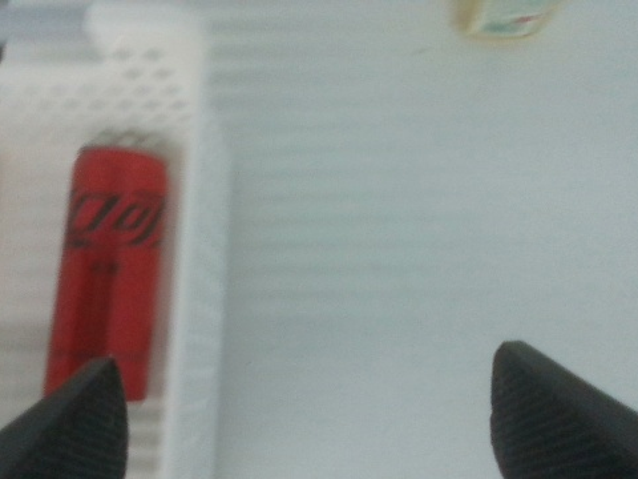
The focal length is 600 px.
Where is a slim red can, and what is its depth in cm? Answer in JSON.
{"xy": [116, 280], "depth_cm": 32.1}
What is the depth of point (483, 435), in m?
0.356
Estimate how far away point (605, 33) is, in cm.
40.5
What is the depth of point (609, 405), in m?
0.091
